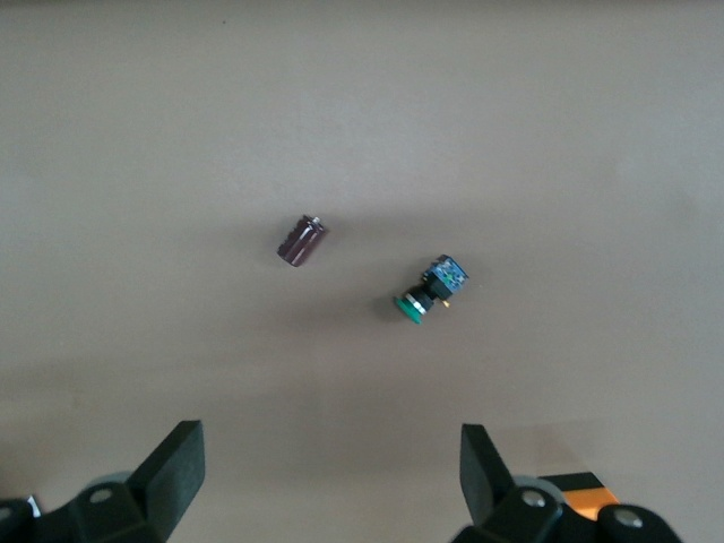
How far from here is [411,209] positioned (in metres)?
0.488

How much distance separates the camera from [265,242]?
48.7 cm

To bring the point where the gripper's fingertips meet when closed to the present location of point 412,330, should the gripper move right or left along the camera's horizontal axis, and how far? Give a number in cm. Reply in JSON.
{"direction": "right", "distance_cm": 6.6}

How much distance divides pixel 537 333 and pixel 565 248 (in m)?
0.105

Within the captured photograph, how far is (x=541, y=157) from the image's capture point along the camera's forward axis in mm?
484

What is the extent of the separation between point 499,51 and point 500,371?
362 mm

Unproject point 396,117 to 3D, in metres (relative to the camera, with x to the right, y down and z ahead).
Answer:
(0.034, -0.167, 0.468)

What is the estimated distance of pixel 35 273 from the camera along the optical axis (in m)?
0.480

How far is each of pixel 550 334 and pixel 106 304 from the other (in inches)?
20.36

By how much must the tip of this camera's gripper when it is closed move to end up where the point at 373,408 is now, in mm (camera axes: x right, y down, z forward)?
(22, 105, 368)

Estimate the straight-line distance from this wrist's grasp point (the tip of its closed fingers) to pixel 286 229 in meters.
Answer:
0.347

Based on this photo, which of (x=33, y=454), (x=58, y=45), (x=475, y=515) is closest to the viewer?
(x=475, y=515)

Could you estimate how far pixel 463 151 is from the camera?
1.569 feet

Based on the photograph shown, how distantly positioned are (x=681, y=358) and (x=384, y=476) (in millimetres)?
400

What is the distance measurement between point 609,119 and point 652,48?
8.4 centimetres

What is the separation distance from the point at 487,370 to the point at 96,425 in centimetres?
47.3

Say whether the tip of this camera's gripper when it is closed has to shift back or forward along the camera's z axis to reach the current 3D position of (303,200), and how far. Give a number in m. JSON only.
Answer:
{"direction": "forward", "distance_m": 0.316}

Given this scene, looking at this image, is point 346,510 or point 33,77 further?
point 346,510

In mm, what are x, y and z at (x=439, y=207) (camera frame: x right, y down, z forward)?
(83, -73, 489)

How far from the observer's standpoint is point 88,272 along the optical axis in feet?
1.585

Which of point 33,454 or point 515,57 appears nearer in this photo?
point 515,57

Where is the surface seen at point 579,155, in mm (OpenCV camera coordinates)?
(240, -131, 486)

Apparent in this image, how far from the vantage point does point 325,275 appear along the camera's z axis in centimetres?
49.7

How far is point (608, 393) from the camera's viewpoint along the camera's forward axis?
21.43 inches

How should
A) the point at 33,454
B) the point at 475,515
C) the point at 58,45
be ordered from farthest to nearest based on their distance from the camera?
1. the point at 33,454
2. the point at 58,45
3. the point at 475,515

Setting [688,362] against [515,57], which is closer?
[515,57]

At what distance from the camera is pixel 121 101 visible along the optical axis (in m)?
0.451
